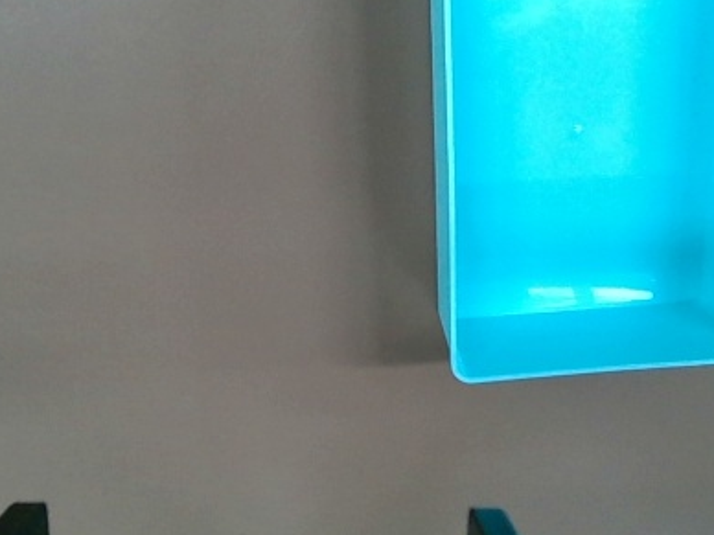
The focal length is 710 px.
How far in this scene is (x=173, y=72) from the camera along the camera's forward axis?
0.532m

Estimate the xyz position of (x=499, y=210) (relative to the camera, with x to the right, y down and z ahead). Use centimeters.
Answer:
(11.4, -4.6, 58.3)

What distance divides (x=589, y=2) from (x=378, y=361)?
0.327 m

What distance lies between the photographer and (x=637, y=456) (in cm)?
65.3

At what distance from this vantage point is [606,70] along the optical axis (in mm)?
558

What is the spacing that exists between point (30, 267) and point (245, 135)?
20.8 cm

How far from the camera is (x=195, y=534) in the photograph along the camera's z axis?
64.3 cm

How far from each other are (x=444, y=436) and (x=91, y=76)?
16.49 inches

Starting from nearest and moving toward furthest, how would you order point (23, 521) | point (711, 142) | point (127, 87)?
point (23, 521)
point (127, 87)
point (711, 142)

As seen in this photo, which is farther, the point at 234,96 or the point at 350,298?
the point at 350,298

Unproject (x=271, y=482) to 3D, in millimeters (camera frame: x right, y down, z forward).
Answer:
(-77, 192, 634)

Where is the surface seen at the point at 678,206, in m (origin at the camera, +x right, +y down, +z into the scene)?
(0.260, -0.049, 0.592)

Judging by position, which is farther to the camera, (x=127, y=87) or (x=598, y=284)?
(x=598, y=284)

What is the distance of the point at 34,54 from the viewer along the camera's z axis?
52.0 centimetres

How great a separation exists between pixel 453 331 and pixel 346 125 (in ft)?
0.585

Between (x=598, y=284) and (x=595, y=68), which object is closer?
(x=595, y=68)

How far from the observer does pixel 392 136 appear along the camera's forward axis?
1.833 ft

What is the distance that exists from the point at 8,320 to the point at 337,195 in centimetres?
29.3

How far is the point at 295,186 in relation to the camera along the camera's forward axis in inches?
22.17

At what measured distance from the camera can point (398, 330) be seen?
1.977 feet

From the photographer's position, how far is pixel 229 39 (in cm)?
52.9

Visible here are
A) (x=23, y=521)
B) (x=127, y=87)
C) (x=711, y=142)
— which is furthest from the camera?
(x=711, y=142)

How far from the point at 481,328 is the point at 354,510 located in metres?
0.207
